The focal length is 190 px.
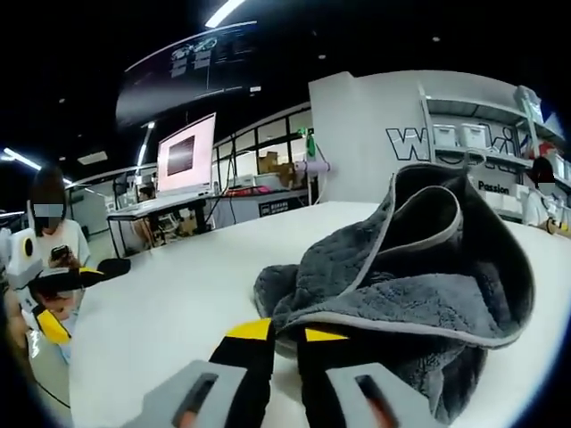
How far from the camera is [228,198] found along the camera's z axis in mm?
2340

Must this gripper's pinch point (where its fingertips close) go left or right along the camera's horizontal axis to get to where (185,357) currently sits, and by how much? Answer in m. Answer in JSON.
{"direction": "left", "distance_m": 0.097}

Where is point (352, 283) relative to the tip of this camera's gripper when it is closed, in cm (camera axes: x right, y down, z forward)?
(4.8, -0.7, 3.0)

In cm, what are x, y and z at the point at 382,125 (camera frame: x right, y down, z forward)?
(132.3, -145.1, 206.3)

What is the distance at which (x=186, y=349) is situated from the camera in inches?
4.79

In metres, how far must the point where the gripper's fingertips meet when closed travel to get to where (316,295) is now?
0.033

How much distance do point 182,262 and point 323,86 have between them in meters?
3.351

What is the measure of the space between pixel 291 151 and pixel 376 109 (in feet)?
6.638

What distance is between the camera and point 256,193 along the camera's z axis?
7.471 ft

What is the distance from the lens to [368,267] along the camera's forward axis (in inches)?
6.25

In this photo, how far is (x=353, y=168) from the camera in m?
2.530

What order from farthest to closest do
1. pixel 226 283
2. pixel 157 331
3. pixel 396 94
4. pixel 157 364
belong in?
pixel 396 94, pixel 226 283, pixel 157 331, pixel 157 364

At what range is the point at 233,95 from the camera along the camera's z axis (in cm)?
44.8

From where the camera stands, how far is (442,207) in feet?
0.437

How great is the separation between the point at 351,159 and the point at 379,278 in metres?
2.754

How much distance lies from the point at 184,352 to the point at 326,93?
339.8 cm

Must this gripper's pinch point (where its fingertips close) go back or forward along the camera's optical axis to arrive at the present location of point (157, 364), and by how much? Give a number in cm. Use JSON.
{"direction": "back", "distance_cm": 3.0}

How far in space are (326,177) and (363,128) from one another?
0.988 metres

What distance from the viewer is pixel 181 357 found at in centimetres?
11.2

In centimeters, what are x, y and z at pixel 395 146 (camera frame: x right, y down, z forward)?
(144.7, -110.7, 201.5)

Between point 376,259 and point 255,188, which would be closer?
point 376,259

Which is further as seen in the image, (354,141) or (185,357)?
(354,141)

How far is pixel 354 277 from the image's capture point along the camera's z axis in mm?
161

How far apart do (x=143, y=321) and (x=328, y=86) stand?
3429 millimetres

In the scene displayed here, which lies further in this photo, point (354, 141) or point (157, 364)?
point (354, 141)

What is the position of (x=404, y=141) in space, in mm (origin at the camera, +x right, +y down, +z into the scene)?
(1542, -1160, 1904)

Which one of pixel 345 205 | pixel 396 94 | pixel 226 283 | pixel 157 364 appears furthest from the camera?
pixel 396 94
